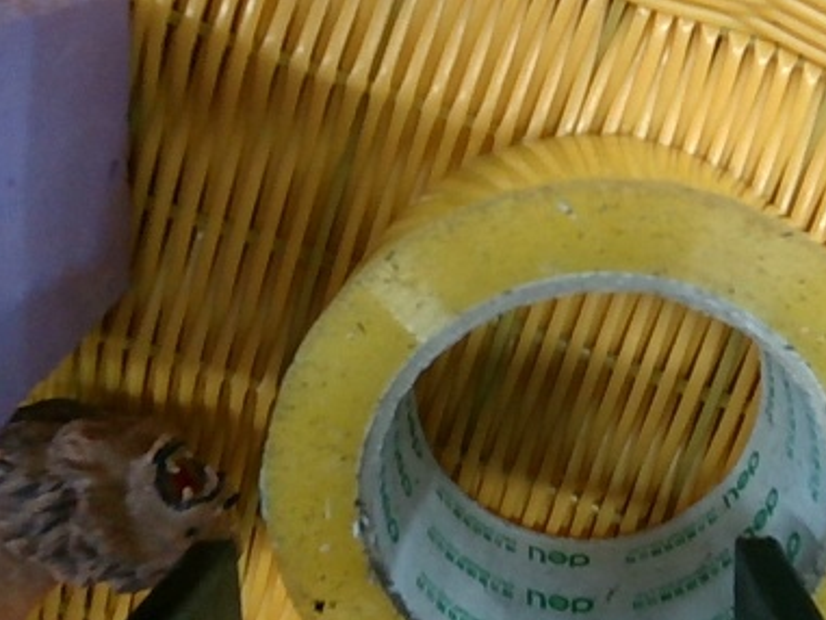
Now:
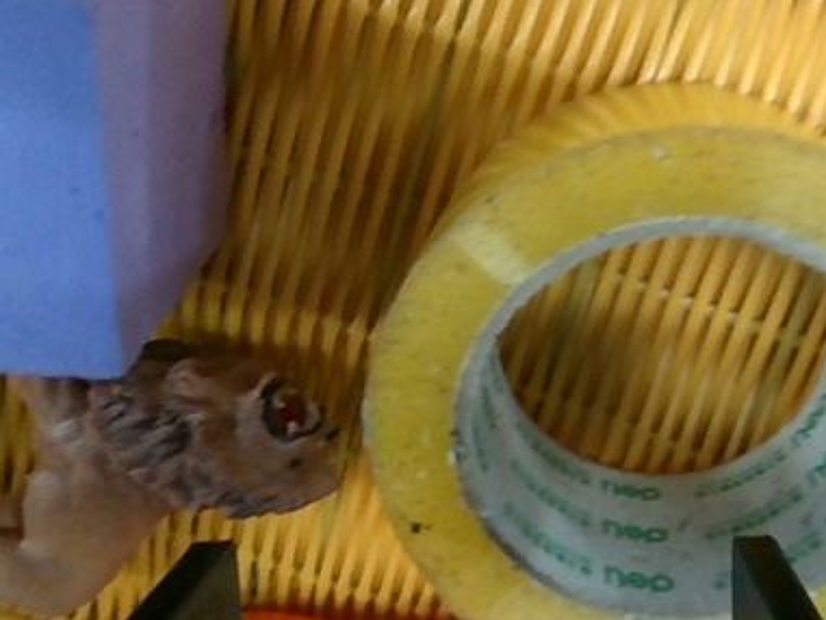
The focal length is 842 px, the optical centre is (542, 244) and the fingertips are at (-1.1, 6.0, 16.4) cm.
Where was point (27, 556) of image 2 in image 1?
out of view
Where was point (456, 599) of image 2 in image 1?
out of view
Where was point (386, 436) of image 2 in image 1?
[286, 508]
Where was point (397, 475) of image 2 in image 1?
[298, 550]
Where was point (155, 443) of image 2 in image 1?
[36, 512]
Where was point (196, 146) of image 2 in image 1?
[90, 195]
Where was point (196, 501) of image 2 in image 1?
[81, 575]
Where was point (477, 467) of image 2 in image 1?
[386, 539]
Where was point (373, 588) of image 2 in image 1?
out of view
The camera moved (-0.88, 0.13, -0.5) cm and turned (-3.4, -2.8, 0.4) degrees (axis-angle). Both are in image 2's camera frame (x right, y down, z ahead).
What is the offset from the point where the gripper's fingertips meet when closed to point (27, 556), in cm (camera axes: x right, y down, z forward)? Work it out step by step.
Same point in image 1: out of view, so can't triangulate
Estimated depth ≈ 18.3 cm
Right of the camera ≈ -11.4 cm
Down from the camera ≈ 6.9 cm
From the fingertips = (right, down, depth) − fingertips = (-11.4, 6.9, 18.3) − (-1.1, 6.0, 16.4) = (-10.3, 0.9, 1.9) cm
Between the fingers? no
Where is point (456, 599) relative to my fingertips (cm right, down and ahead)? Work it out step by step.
Same point in image 1: out of view, so can't triangulate
Estimated depth ≈ 16.1 cm
Right of the camera = (x − centre x) × depth ÷ focal length = (456 − 542) × 16.1 ÷ 842 = -1.6 cm
Down from the camera = (y − centre y) × depth ÷ focal length = (599 − 244) × 16.1 ÷ 842 = 6.8 cm
From the fingertips = (right, down, depth) − fingertips = (-1.6, 6.8, 16.1) − (-1.1, 6.0, 16.4) = (-0.5, 0.8, -0.3) cm
Between the fingers? yes
